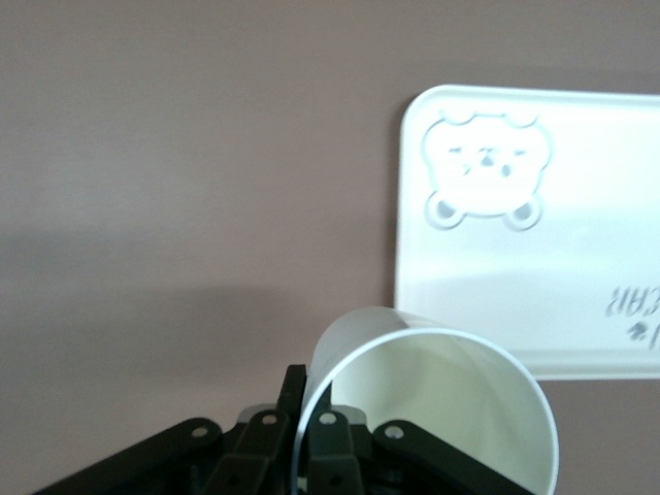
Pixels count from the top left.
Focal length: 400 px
**Question:** Give a pixel on the white cup, and its distance along the optical axis in centimeters. Format: JSON
**Answer:** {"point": [443, 402], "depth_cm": 18.3}

**Question:** Pixel (x=60, y=408) and pixel (x=31, y=209): distance in centimeters? Format: JSON
**Answer:** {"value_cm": 14.9}

